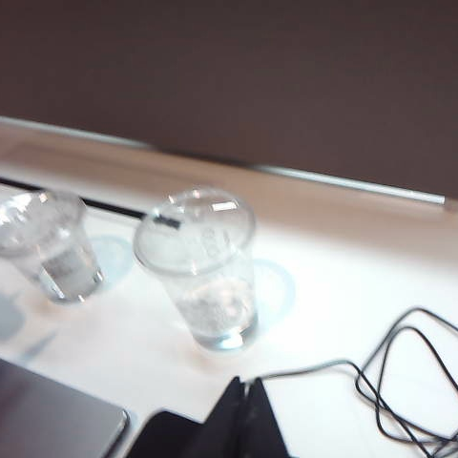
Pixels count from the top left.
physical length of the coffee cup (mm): 116
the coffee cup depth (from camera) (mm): 410
